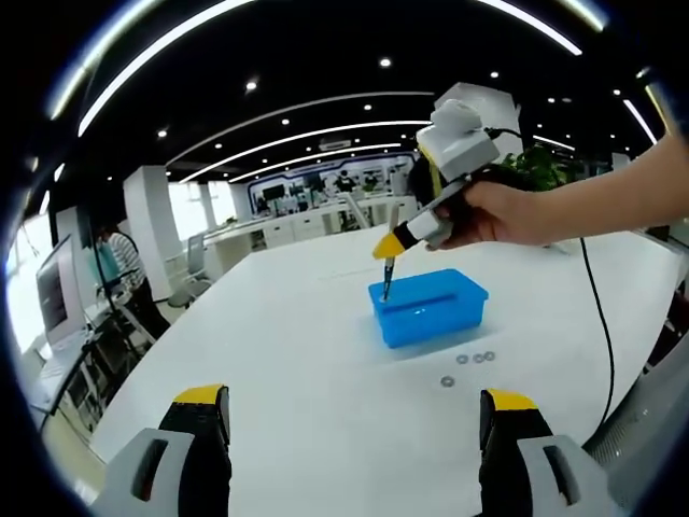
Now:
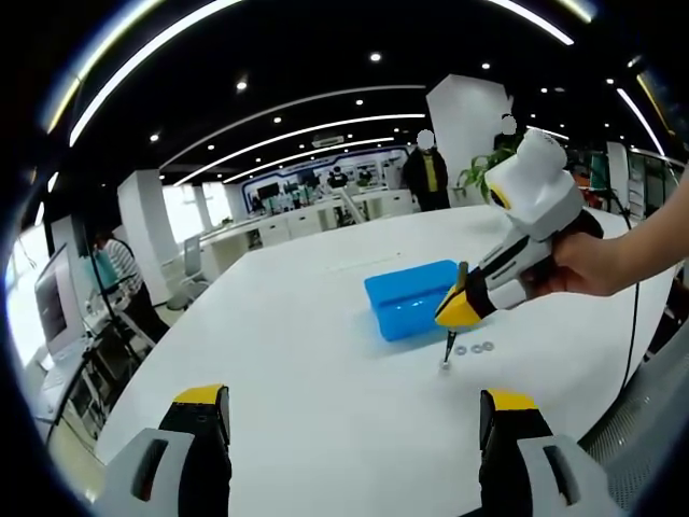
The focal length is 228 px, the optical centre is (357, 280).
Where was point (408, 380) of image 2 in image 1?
[410, 387]
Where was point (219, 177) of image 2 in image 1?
[225, 176]
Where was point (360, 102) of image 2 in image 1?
[368, 107]
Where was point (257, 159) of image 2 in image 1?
[264, 160]
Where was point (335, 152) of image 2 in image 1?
[341, 156]
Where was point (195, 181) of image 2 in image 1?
[201, 179]
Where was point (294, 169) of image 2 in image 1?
[300, 172]
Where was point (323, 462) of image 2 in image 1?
[322, 466]
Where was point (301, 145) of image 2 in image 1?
[308, 148]
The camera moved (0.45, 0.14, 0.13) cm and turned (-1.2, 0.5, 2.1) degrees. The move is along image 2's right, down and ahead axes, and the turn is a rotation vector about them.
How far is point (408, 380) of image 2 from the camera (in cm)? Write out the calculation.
Match in image 1: (410, 387)
Lens distortion: too large to triangulate
Estimated depth ≈ 24.3 cm
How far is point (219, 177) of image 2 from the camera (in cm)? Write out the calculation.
Match in image 1: (225, 176)
Lens distortion: too large to triangulate
Estimated depth ≈ 477.0 cm
